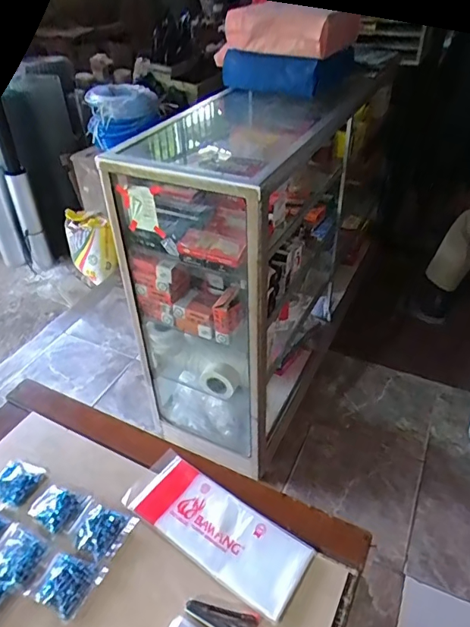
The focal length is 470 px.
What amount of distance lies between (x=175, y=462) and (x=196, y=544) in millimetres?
135

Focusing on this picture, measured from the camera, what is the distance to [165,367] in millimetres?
1420

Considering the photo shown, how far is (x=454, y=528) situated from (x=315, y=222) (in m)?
1.075

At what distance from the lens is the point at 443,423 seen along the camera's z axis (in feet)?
5.937

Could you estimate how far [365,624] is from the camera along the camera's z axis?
1.244 m

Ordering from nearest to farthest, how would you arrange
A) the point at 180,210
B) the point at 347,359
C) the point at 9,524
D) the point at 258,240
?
1. the point at 9,524
2. the point at 258,240
3. the point at 180,210
4. the point at 347,359

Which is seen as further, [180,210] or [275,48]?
[275,48]

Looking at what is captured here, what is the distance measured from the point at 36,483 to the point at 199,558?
0.288 metres

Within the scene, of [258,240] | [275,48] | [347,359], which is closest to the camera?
[258,240]

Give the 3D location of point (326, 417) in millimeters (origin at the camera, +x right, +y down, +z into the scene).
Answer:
(349, 395, 1782)

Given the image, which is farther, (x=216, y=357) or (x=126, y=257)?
(x=216, y=357)

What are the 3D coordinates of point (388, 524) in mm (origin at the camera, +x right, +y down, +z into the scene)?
(485, 664, 1474)

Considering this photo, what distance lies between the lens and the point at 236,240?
3.436 ft

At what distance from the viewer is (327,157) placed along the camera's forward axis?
4.986 feet

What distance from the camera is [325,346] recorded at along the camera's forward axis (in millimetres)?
1954

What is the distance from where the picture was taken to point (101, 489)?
2.457ft

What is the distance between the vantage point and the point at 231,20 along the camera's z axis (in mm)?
1296

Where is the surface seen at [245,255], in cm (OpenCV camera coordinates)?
(2.2, -12.4, 99.8)

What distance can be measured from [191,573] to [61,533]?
0.654 ft

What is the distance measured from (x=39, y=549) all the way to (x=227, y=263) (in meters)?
0.631

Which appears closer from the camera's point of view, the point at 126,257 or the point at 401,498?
the point at 126,257

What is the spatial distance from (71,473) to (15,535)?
0.414 ft

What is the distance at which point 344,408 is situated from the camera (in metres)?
1.798
